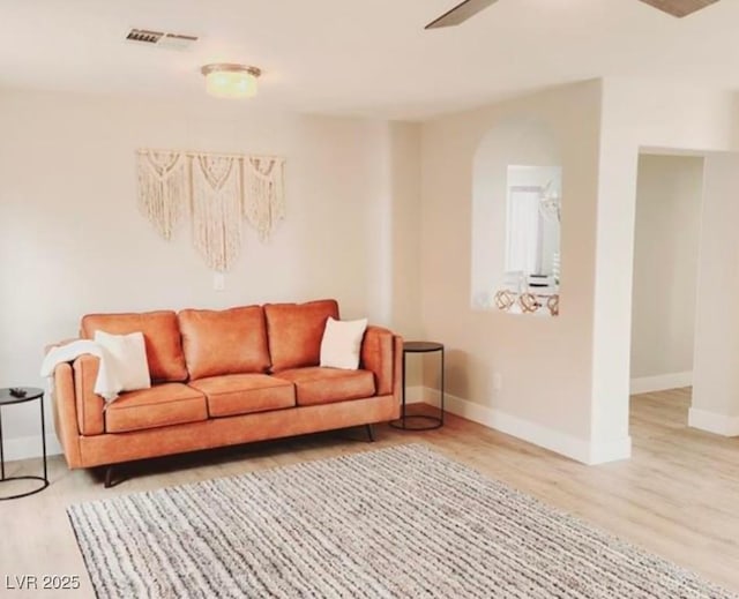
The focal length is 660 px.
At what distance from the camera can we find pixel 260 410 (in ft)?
13.8

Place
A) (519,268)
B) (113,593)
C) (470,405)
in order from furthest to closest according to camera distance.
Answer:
(519,268) → (470,405) → (113,593)

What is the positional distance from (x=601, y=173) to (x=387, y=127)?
206cm

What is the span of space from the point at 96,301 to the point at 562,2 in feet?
11.5

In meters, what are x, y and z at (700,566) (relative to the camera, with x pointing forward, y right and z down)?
(2.87, 1.44, 1.16)

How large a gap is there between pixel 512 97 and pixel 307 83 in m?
1.45

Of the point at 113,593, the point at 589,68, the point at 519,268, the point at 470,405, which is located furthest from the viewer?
the point at 519,268

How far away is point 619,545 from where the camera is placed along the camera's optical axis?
9.98 feet

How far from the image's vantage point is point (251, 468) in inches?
164

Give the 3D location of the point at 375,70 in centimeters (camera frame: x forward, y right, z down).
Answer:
(378, 4, -131)

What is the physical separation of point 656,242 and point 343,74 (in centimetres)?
368

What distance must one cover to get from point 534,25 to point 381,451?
9.17 feet

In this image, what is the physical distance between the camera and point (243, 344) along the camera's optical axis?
4.68 meters

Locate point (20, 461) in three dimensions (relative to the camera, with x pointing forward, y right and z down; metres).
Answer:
(4.35, -2.30, 1.07)

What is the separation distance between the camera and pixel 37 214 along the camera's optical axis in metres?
4.38

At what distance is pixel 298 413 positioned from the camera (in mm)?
4344

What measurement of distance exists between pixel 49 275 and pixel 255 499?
2143 millimetres

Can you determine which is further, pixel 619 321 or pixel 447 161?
pixel 447 161

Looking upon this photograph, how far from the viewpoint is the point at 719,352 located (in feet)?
16.3

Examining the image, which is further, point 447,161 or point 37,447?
point 447,161

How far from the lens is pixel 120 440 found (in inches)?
149

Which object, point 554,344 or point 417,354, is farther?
point 417,354

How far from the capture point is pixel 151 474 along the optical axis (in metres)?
4.05
